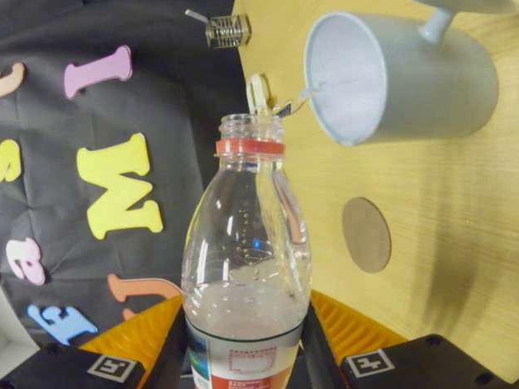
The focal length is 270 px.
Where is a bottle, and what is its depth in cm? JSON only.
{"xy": [245, 268], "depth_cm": 10.0}
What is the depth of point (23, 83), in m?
0.755
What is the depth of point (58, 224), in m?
0.827
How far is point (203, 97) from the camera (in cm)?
79.5
